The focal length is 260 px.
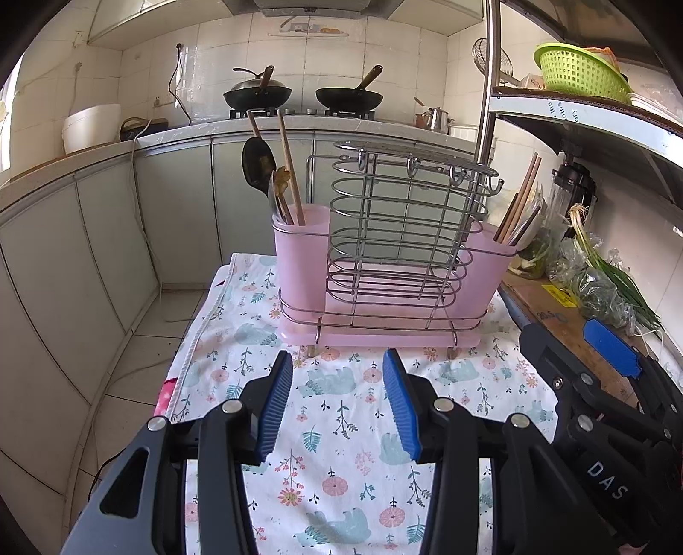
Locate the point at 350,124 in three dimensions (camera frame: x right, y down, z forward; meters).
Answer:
(0.041, -0.594, 0.810)

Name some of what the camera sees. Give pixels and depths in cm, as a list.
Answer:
- pink rack (384, 273): 39.6 cm

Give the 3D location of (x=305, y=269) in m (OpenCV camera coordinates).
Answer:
(-0.034, -0.022, 0.269)

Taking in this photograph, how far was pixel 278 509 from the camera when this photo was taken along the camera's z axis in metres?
0.16

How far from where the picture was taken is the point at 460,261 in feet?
0.90

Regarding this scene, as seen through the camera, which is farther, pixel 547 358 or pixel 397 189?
pixel 397 189

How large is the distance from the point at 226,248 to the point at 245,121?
1.758 feet

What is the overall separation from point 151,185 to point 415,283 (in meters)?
1.08

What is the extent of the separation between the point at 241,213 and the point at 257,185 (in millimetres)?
832

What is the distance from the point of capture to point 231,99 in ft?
2.81

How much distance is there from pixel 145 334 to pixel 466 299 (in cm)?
115.2

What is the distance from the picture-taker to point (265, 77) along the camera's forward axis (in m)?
0.70

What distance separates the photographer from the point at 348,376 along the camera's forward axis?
11.63 inches

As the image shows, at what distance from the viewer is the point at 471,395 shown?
27.5cm

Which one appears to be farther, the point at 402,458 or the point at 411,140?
the point at 411,140

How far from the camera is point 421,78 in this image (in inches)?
43.62

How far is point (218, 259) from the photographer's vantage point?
1069 millimetres
